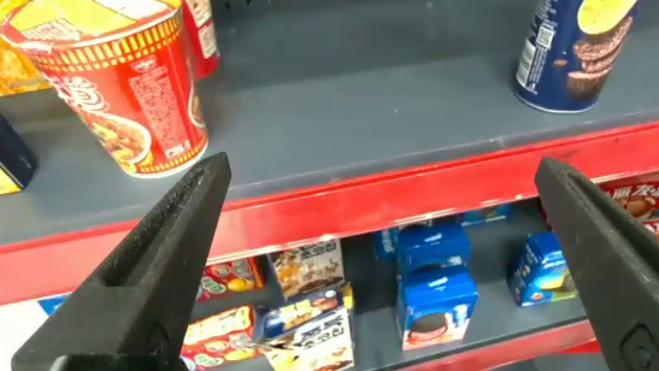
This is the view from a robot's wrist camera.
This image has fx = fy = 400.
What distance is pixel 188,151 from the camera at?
About 0.296 meters
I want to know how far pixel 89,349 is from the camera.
About 0.067 meters
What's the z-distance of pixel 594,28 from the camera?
About 0.252 meters
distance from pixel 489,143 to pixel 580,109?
About 0.081 meters
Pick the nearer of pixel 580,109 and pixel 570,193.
Pixel 570,193
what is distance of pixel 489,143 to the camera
About 0.281 meters
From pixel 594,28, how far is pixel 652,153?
About 0.116 meters
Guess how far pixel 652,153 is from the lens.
About 0.292 meters
